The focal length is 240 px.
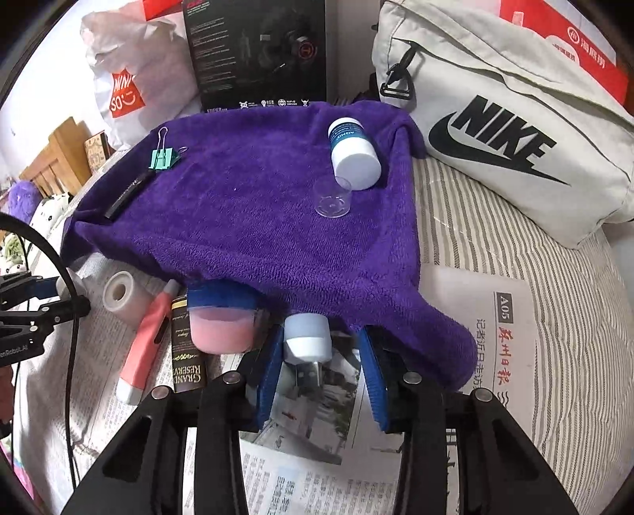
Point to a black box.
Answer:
(258, 52)

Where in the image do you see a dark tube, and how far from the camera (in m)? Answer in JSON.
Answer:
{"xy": [186, 349], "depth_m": 0.114}

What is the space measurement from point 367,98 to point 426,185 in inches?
7.74

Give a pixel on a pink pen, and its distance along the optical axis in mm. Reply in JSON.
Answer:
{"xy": [149, 337], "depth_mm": 116}

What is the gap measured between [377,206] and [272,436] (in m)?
0.164

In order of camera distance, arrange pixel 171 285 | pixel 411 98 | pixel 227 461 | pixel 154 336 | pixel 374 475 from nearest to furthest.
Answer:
pixel 227 461
pixel 374 475
pixel 154 336
pixel 171 285
pixel 411 98

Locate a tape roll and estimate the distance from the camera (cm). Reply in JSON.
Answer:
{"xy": [119, 293], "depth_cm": 11.5}

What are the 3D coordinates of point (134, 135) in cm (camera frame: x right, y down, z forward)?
(-32.8, -23.4, 28.2)

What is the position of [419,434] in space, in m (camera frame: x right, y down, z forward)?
(0.025, 0.042, 0.049)

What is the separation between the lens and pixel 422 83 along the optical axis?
0.534 feet

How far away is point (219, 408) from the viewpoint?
6.1cm

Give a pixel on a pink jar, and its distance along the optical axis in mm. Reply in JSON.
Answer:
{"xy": [220, 319], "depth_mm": 110}

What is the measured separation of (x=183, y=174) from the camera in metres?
0.215

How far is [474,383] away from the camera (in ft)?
0.343

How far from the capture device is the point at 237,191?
191 mm

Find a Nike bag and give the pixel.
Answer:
(515, 131)

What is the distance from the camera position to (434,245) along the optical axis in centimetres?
16.0

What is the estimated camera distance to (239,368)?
8.2cm

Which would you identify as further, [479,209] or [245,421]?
[479,209]

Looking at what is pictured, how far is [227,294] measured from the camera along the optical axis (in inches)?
4.43

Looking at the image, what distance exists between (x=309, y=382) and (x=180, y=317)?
83 millimetres

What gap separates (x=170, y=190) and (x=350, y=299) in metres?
0.215

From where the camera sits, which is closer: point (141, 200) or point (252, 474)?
point (252, 474)
